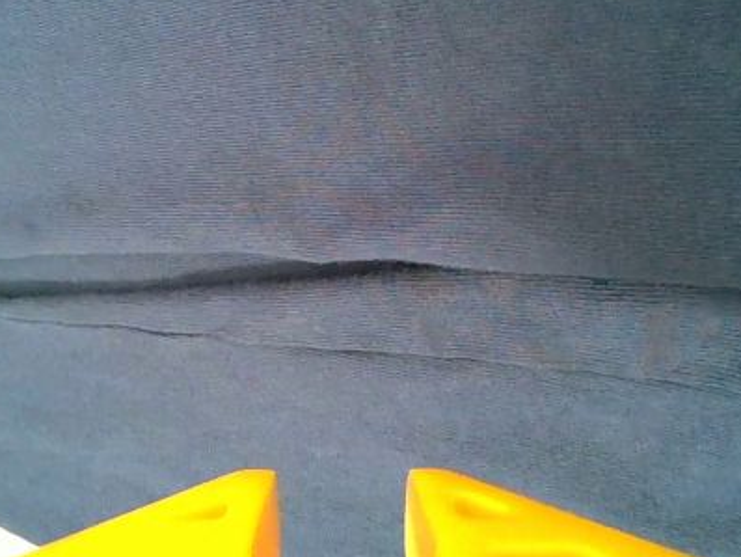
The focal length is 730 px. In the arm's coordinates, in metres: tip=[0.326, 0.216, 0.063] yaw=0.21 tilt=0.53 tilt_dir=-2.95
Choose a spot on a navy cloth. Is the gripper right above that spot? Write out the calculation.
Navy cloth: at (350, 135)
Where the gripper would land: (482, 317)
Gap right in the image ≈ -0.027 m
Gap up in the image ≈ 0.031 m
Image right, in the arm's axes = (cos(yaw), sin(yaw)) = (cos(0.21), sin(0.21)) = (0.978, 0.208)
Image up, in the arm's axes = (-sin(yaw), cos(yaw)) = (-0.208, 0.978)
Move = gap right × image right + gap up × image up = -0.027 × (0.978, 0.208) + 0.031 × (-0.208, 0.978) = (-0.033, 0.025) m
Target = tip + move = (0.326, 0.216) + (-0.033, 0.025) = (0.293, 0.241) m
Distance to move = √((-0.033)² + 0.025²) = 0.041 m
Lined up (within 0.02 m)? 0.041 ≥ 0.02, so no
